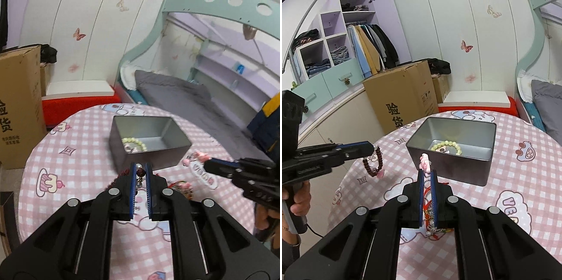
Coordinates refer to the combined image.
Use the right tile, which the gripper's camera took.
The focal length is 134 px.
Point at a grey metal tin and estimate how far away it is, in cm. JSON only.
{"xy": [465, 170], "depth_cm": 19.3}
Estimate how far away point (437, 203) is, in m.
0.08
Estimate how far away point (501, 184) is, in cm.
19.1
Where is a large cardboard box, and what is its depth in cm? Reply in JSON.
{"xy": [405, 96], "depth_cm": 84.4}
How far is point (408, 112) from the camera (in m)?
0.93
